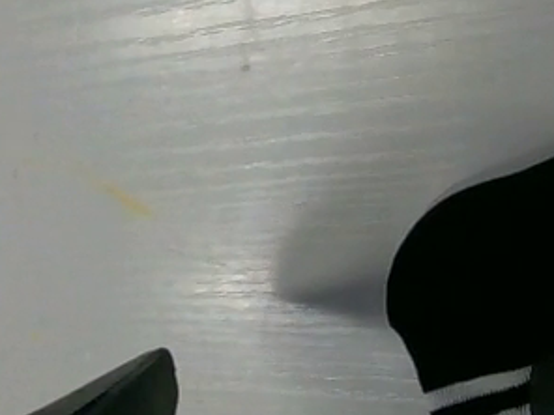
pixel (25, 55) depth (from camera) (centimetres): 17.7
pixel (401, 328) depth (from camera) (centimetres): 15.2
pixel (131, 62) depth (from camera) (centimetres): 16.4
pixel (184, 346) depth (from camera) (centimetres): 18.3
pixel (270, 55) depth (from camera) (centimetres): 14.9
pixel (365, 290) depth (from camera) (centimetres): 15.5
